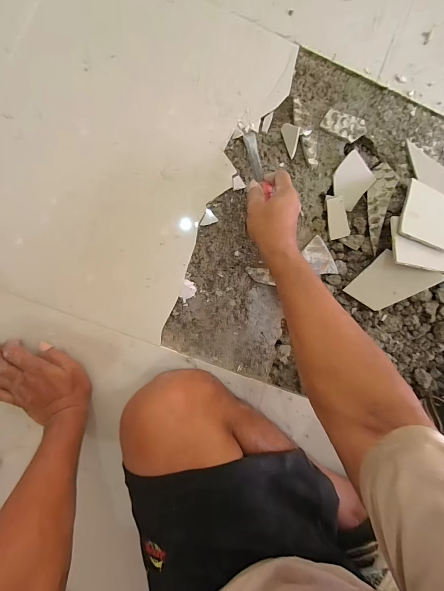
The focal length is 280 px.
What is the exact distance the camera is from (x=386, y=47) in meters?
0.53

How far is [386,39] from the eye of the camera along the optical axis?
528mm

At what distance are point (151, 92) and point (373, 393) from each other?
57.0cm

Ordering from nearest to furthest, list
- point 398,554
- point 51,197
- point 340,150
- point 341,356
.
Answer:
1. point 398,554
2. point 341,356
3. point 51,197
4. point 340,150

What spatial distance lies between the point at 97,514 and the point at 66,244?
0.50 meters

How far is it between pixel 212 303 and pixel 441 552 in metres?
0.39

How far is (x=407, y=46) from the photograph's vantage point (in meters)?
0.53

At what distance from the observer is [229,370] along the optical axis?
506mm

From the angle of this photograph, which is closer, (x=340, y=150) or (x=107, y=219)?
(x=107, y=219)

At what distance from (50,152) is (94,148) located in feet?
0.23

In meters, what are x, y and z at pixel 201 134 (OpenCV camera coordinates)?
(-0.035, -0.284, 0.493)

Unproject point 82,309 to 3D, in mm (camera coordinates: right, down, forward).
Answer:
(-237, 23, 477)

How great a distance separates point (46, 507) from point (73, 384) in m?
0.17

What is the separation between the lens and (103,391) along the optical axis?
0.47 m

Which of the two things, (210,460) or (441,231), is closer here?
(210,460)

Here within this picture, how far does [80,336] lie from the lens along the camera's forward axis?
0.47m

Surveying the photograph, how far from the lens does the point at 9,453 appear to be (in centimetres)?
45.8

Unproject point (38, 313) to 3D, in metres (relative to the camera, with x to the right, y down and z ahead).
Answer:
(-0.304, 0.029, 0.465)

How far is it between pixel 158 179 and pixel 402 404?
468 millimetres

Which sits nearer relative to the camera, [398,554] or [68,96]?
[398,554]

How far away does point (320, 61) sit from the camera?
520mm

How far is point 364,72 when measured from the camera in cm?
52.8

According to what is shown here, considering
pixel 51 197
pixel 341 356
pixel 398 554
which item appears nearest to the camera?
pixel 398 554
